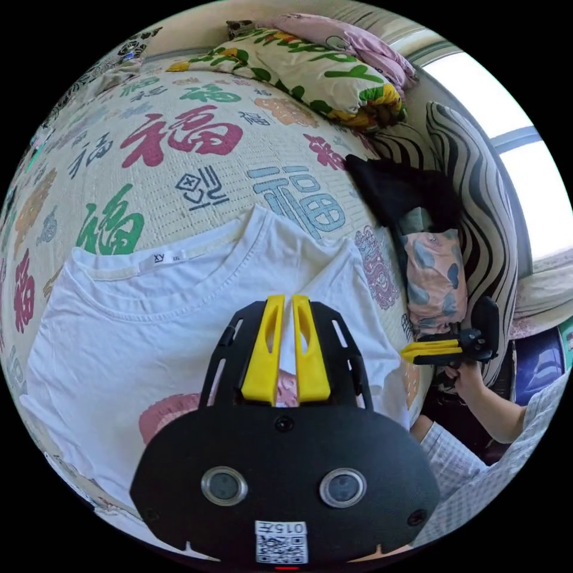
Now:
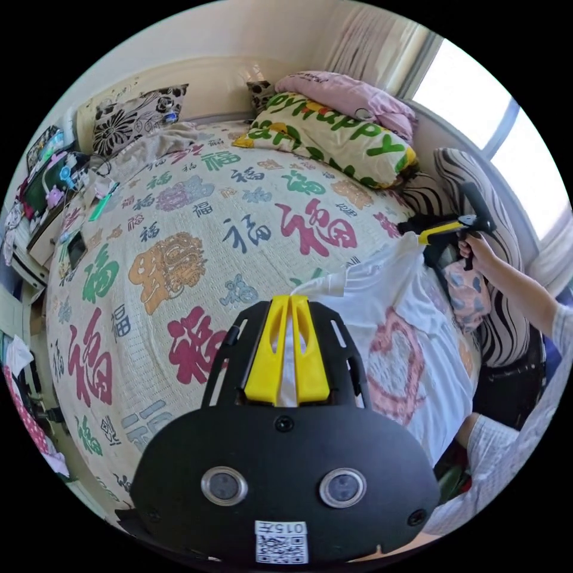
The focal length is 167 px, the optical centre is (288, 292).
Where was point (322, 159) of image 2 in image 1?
[267, 80]
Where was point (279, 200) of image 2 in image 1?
[155, 110]
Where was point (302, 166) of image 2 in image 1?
[231, 82]
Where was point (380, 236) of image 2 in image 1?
[297, 154]
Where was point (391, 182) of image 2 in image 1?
[352, 112]
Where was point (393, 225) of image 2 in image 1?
[335, 156]
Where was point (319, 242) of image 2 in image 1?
[160, 149]
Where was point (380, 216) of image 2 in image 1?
[317, 139]
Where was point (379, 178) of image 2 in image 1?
[335, 101]
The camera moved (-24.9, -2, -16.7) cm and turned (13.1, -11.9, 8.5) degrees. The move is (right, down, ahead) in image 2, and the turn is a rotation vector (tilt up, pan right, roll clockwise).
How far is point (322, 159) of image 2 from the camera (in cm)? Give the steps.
In image 1: (267, 80)
Lens distortion: too large to triangulate
Depth by eye ≈ 61.0 cm
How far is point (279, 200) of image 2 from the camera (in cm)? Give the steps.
In image 1: (155, 110)
Lens distortion: too large to triangulate
Depth by eye ≈ 43.0 cm
